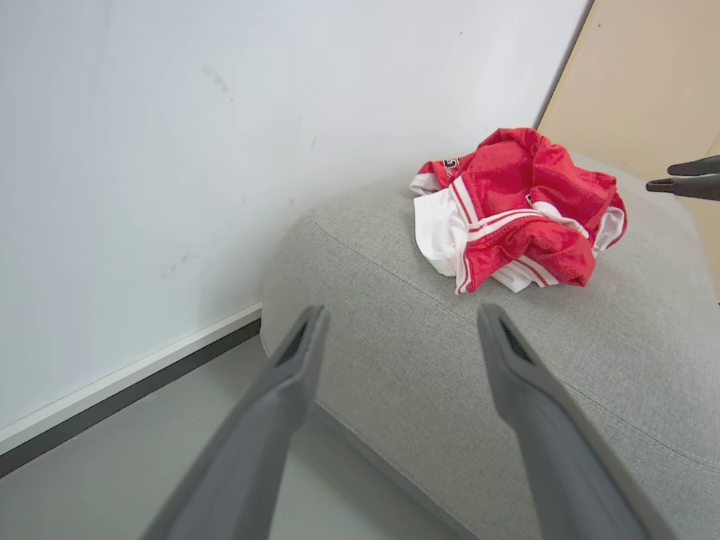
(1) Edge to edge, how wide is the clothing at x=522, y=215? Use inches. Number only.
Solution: 9.4
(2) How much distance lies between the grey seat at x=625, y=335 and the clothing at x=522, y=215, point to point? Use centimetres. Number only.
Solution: 15.9
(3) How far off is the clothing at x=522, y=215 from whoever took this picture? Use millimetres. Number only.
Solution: 352
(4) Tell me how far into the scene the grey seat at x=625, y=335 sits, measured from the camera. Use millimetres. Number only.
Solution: 358
